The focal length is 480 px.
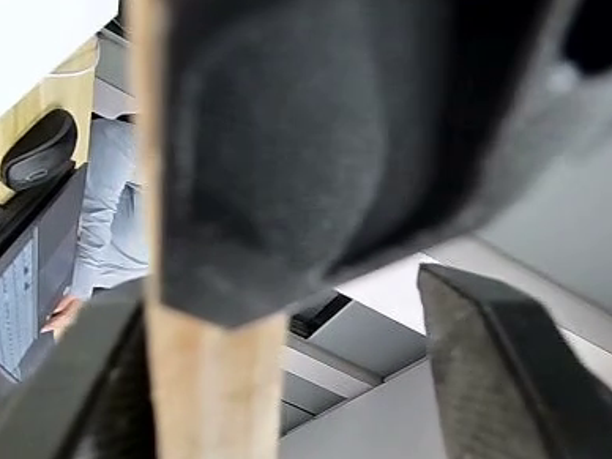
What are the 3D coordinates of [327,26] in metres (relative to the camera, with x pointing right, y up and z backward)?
(0.002, 0.015, -0.037)

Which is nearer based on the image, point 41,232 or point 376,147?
point 376,147

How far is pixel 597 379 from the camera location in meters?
0.061

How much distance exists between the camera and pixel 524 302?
7.2 centimetres

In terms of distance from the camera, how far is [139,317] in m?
0.071

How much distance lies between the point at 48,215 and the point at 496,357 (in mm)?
613

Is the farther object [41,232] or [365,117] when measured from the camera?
[41,232]

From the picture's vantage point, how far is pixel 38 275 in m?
0.627

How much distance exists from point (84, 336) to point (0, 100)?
1.419 ft

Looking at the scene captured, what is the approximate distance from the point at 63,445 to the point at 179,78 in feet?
0.142

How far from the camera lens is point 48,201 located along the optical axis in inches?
22.71

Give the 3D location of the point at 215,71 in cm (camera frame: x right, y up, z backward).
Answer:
(-0.7, 1.2, -3.7)

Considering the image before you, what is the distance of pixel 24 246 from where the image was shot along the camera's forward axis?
552mm

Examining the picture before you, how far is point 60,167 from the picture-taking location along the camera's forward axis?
0.576m

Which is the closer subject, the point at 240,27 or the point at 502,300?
the point at 240,27

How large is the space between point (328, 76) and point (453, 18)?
11 millimetres

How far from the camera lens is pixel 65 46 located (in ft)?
1.557

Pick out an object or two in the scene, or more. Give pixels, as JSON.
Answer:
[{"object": "bar", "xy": [210, 456]}]
